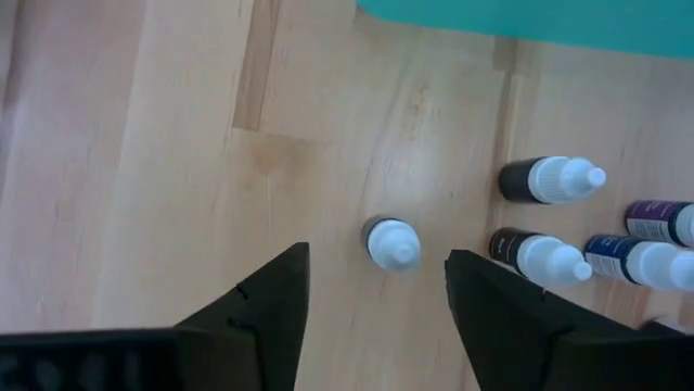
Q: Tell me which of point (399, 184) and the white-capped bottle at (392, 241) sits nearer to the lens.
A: white-capped bottle at (392, 241)
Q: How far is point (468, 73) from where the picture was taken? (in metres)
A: 0.156
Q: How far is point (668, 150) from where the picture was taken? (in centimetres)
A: 16.3
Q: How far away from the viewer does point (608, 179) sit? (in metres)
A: 0.161
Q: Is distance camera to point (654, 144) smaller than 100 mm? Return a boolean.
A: False
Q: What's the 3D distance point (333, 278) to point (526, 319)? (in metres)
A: 0.097
